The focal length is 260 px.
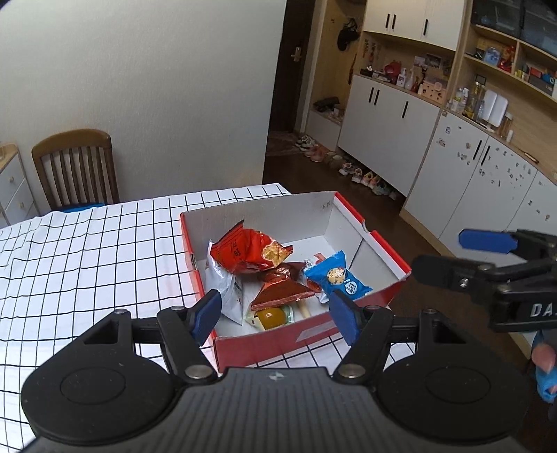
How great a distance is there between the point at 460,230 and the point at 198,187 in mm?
1706

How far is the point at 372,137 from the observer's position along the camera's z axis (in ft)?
6.735

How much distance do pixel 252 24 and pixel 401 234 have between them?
5.533 feet

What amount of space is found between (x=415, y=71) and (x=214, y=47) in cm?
182.6

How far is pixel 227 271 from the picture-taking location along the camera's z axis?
14.74 inches

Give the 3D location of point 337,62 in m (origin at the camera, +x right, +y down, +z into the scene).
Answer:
(0.709, -1.944, 2.467)

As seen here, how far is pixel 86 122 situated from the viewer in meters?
0.822

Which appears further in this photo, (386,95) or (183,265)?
(386,95)

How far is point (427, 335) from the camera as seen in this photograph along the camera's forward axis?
0.235 feet

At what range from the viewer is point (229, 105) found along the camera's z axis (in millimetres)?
1095

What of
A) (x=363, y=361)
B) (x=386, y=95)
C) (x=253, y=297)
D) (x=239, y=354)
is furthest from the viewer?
(x=386, y=95)

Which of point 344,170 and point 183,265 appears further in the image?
point 344,170

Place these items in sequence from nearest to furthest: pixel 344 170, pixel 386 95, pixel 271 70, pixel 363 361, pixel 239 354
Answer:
pixel 363 361
pixel 239 354
pixel 271 70
pixel 386 95
pixel 344 170

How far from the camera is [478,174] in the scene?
1265 mm

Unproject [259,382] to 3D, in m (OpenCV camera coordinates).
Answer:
(-0.004, 0.036, 0.055)

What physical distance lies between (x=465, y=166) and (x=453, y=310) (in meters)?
0.929

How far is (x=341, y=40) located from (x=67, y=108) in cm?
273.2

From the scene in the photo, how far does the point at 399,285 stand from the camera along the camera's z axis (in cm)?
32.1

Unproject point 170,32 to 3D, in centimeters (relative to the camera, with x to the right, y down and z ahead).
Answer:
(-42.4, -80.4, 75.2)

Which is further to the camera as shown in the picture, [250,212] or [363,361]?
[250,212]

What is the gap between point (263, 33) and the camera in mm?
911

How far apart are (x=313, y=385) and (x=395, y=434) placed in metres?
0.023

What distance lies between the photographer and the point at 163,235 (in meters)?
0.462
